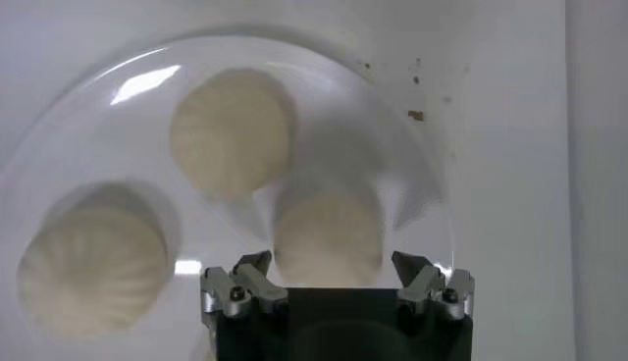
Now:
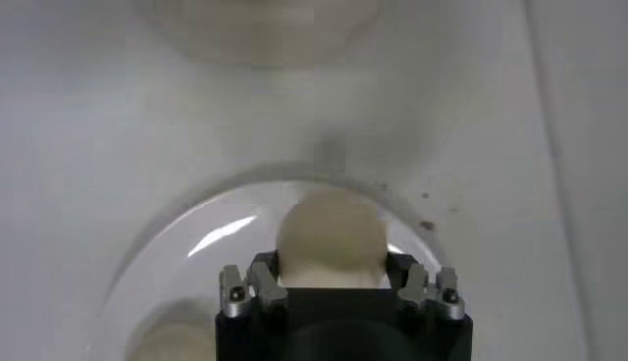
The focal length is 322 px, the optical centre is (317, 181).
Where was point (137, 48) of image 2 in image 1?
out of view
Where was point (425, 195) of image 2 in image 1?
[415, 79]
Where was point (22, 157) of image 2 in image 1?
out of view
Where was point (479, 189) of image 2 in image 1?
[480, 78]
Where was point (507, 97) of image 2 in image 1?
out of view
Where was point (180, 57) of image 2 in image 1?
out of view
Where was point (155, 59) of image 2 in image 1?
out of view
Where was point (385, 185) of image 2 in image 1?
[369, 62]
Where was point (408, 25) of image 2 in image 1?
out of view
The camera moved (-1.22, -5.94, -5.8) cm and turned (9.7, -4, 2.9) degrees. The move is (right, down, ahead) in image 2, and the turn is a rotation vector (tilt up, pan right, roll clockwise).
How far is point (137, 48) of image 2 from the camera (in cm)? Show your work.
In image 1: out of view, so can't triangulate
Estimated depth ≈ 33.2 cm
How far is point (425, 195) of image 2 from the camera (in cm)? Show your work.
In image 1: (415, 79)
Lens distortion: small
Corrected for the turn = (415, 79) rotated by (-9.7, 4, -2.9) degrees = (432, 130)
Parallax in y = 130 - 195 = -65 px
Pixels from centre = 130 - 181 = -51 px
Depth = (focal length × move down - pixels from centre × move ahead) / parallax = (322 × (-5.94) - (-51) × (-5.8)) / (-65) = (-1912.68 - 295.8) / (-65) = -2208.48 / (-65) = 34.0 cm
